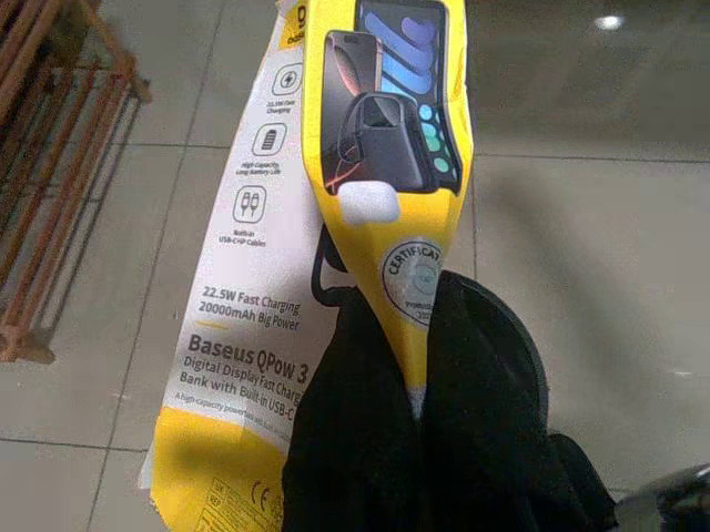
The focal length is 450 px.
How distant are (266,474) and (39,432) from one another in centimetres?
80.7

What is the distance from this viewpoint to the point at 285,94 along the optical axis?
0.453 feet

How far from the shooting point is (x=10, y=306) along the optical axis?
694 millimetres

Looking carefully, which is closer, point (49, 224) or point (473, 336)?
point (473, 336)

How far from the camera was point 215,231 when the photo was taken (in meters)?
0.140

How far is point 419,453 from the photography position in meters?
0.060

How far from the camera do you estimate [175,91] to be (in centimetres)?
94.9

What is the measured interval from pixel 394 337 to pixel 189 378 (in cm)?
8.8

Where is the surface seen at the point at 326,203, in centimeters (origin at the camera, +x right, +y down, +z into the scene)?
(-0.6, -1.1, 7.8)

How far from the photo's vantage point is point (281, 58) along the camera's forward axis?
0.467ft

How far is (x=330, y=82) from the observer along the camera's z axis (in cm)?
8.2

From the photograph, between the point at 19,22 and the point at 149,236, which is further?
the point at 149,236

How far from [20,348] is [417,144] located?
83.1 centimetres

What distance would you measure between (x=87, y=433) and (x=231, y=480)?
0.742 metres

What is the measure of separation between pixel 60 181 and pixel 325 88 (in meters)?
0.946

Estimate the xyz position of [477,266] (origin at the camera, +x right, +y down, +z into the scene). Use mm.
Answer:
(201, 1, 770)

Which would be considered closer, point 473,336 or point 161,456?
point 473,336

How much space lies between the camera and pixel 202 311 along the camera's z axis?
0.443 feet

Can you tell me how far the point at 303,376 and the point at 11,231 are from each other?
0.892 m

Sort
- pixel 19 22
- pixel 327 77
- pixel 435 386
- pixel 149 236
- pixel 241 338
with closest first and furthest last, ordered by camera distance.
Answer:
1. pixel 435 386
2. pixel 327 77
3. pixel 241 338
4. pixel 19 22
5. pixel 149 236

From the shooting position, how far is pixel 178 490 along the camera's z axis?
0.128 metres

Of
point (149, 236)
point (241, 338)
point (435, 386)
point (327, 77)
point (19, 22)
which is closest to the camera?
point (435, 386)

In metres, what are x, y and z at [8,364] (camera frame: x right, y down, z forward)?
(-0.592, 0.165, 0.754)
